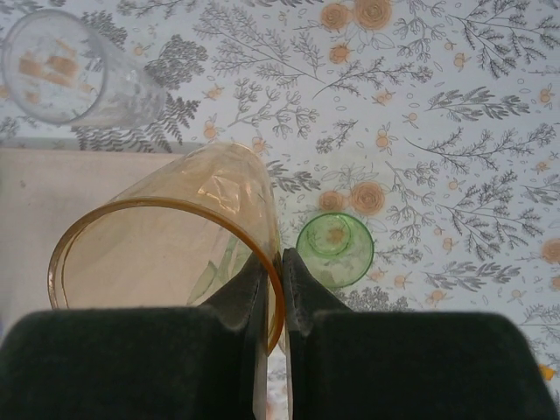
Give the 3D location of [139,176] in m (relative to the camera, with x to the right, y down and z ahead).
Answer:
(-0.167, -0.038, 0.402)

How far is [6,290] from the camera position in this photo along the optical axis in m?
0.43

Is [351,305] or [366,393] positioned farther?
[351,305]

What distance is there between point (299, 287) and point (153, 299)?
0.288 feet

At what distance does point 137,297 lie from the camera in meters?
0.15

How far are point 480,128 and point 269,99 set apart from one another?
0.776ft

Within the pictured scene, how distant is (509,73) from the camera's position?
1.208 feet

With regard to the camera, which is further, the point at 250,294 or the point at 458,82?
the point at 458,82

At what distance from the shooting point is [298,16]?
0.37m

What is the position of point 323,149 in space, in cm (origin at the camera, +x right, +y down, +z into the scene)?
(4.7, -6.7, 38.9)

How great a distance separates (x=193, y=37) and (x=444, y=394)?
1.389ft

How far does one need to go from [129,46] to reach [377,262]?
0.38 meters

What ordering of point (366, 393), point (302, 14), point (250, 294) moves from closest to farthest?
point (366, 393)
point (250, 294)
point (302, 14)

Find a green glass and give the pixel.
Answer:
(335, 250)

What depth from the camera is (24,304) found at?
1.422 feet

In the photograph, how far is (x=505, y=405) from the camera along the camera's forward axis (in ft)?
0.10

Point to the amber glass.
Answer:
(165, 253)

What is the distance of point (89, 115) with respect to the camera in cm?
26.4

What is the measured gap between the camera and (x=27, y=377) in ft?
0.10
